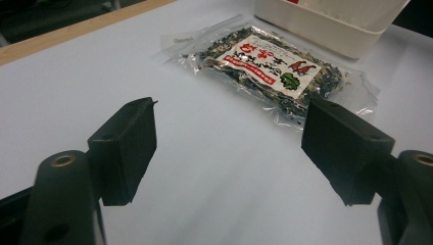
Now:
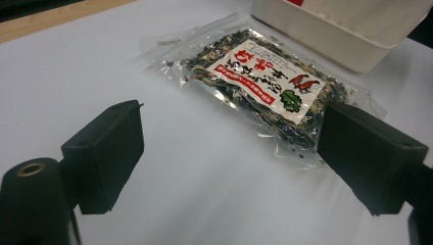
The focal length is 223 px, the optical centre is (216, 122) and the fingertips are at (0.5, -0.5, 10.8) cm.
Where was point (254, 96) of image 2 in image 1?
[257, 78]
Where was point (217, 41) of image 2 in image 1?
[224, 37]
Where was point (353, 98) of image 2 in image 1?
[347, 79]
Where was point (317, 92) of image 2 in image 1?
[313, 74]
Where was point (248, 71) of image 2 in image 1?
[252, 60]
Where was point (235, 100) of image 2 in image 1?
[241, 82]
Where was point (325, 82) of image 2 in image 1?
[321, 66]
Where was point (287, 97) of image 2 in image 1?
[286, 78]
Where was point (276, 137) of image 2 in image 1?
[277, 109]
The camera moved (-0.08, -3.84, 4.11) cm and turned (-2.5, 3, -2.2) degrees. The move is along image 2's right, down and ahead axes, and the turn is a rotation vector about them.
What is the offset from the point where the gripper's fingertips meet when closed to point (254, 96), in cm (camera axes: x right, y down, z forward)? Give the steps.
Match in image 1: (257, 78)
Lens distortion: small
With the camera's turn undone = (257, 78) rotated by (2.5, -3, 2.2) degrees = (247, 70)
Shift in y = 70 - 96 = -26 px
Pixels from centre = 70 - 122 = -52 px
Depth = (focal length × move down - pixels from centre × move ahead) / shift = (223 × (-3.84) - (-52) × 4.11) / (-26) = (-856.32 - (-213.72)) / (-26) = -642.6 / (-26) = 24.7 cm
Right of the camera = (x - centre x) × depth / focal length = (254 - 216) × 24.7 / 223 = 4.2 cm
Down from the camera = (y - centre y) × depth / focal length = (96 - 122) × 24.7 / 223 = -2.9 cm
From the fingertips = (right, down, depth) - fingertips = (4.2, -2.9, 24.7) - (0.5, -0.5, 10.8) = (3.7, -2.4, 13.9) cm
Between the fingers? no
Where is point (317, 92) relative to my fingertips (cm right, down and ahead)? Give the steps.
Match in image 1: (313, 74)
Lens distortion: small
With the camera's turn undone = (313, 74) rotated by (2.5, -3, 2.2) degrees = (302, 68)
Shift in y = 68 - 92 = -24 px
Pixels from centre = 68 - 122 = -54 px
Depth = (focal length × move down - pixels from centre × move ahead) / shift = (223 × (-3.84) - (-54) × 4.11) / (-24) = (-856.32 - (-221.94)) / (-24) = -634.38 / (-24) = 26.4 cm
Right of the camera = (x - centre x) × depth / focal length = (317 - 216) × 26.4 / 223 = 12.0 cm
Down from the camera = (y - centre y) × depth / focal length = (92 - 122) × 26.4 / 223 = -3.6 cm
From the fingertips = (right, down, depth) - fingertips = (12.0, -3.6, 26.4) - (0.5, -0.5, 10.8) = (11.5, -3.1, 15.6) cm
Between the fingers? no
